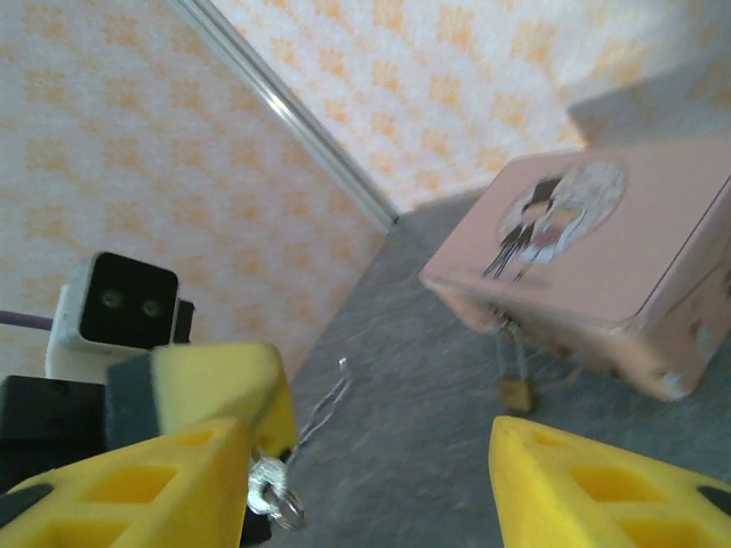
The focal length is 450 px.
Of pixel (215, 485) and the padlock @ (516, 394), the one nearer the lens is pixel (215, 485).
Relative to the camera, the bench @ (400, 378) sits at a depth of 20.4 inches.
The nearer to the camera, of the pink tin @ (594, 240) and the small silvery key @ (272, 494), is the small silvery key.
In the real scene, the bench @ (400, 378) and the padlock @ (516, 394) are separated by 6.9 inches, point to point.
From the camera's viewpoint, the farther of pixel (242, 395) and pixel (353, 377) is pixel (353, 377).
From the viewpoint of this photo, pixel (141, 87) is 26.8 inches away.
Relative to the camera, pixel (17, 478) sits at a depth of 5.6 inches.
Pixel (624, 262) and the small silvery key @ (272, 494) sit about 10.4 inches from each other.
